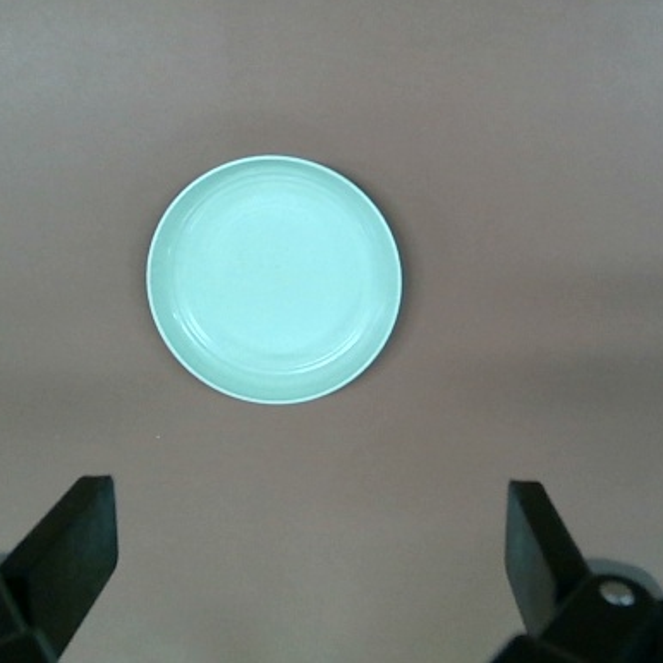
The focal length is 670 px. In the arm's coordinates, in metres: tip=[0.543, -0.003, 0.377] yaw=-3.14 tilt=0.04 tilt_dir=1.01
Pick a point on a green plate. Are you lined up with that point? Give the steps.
Green plate: at (275, 275)
Spot straight below the gripper: (352, 260)
Offset right in the picture ~ -0.062 m
Offset up in the picture ~ -0.013 m
Picture right, in the arm's axes = (cos(yaw), sin(yaw)) = (cos(-3.14), sin(-3.14)) = (-1.000, -0.002)
Picture up, in the arm's axes = (-sin(yaw), cos(yaw)) = (0.002, -1.000)
Move = offset right * picture right + offset up * picture up = -0.062 * (-1.000, -0.002) + (-0.013) * (0.002, -1.000) = (0.062, 0.013) m
Goal = tip + move = (0.543, -0.003) + (0.062, 0.013) = (0.605, 0.010) m
Length of the move = sqrt(0.062**2 + 0.013**2) = 0.063 m
Lined up (within 0.02 m)? 0.063 >= 0.02, so no
